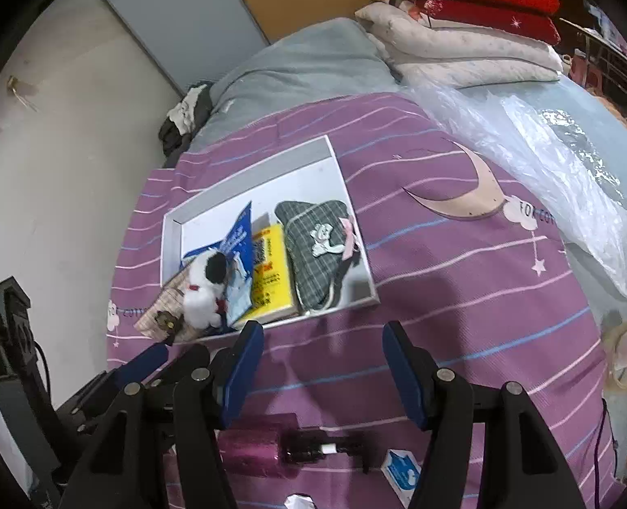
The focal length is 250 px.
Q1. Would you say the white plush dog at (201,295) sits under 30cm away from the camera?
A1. yes

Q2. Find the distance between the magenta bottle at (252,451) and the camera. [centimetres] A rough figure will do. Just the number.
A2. 15

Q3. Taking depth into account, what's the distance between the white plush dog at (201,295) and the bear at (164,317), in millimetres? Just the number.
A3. 77

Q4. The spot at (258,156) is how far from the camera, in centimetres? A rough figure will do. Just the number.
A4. 37

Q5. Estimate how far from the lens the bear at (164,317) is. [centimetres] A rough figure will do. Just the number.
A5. 24

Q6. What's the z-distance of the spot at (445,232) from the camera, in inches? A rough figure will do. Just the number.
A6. 8

